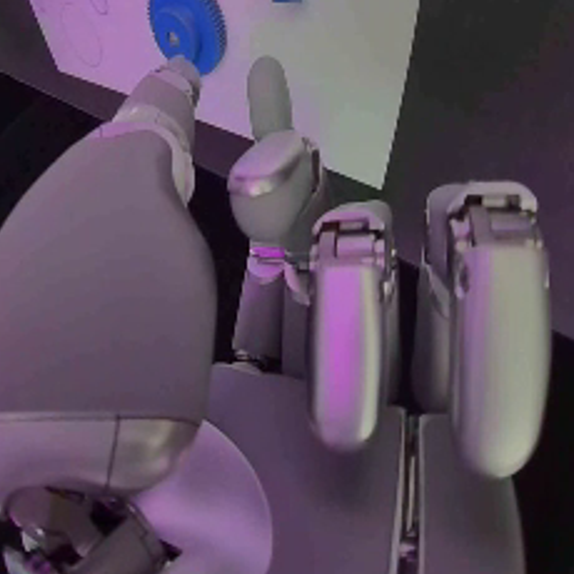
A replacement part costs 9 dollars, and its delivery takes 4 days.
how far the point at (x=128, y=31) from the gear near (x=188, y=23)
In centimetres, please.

9.1

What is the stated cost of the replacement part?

9 dollars

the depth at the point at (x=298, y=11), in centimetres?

15.8

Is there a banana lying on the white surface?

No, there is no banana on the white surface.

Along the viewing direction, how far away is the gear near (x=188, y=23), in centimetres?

17.0

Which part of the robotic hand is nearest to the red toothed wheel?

The toothed wheel is blue rather than red, and a fingertip of the robotic hand is nearest to it.

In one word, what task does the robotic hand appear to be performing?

Assembly

